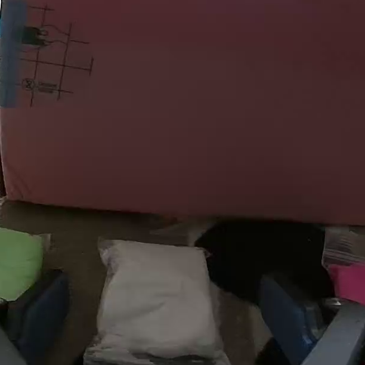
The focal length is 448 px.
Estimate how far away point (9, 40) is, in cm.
14.6
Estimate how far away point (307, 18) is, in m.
0.150
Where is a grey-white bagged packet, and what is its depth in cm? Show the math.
Location: (157, 305)
Opposite edges: (97, 313), (219, 324)
Size in pixels = sqrt((219 - 97)^2 + (324 - 313)^2) = 122 px
Real size: about 3.8 cm
Depth = focal length * real size / size in pixels = 448 * 3.8 / 122 = 14.0 cm
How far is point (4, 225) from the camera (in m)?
0.177
